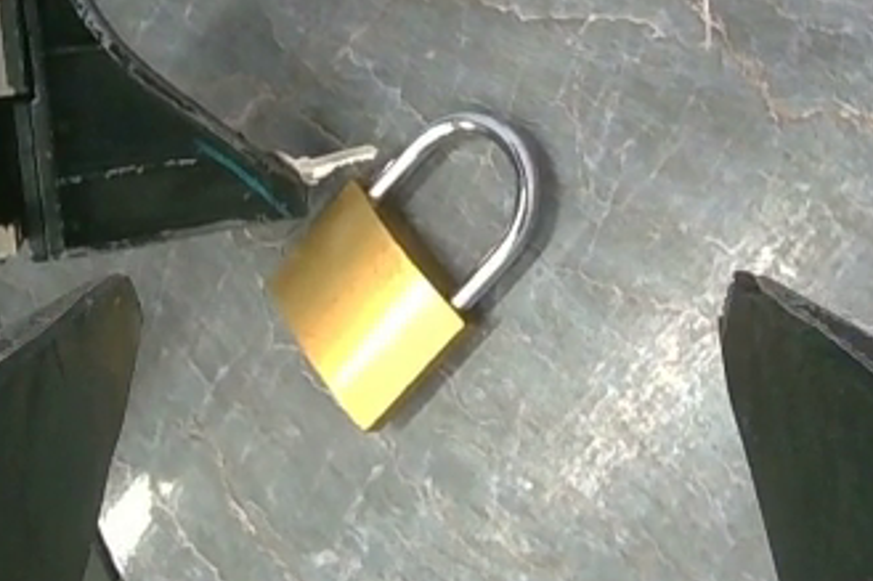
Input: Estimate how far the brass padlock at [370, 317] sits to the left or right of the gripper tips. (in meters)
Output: left 0.021
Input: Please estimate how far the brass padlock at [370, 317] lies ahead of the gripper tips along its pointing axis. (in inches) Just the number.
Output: 3.7
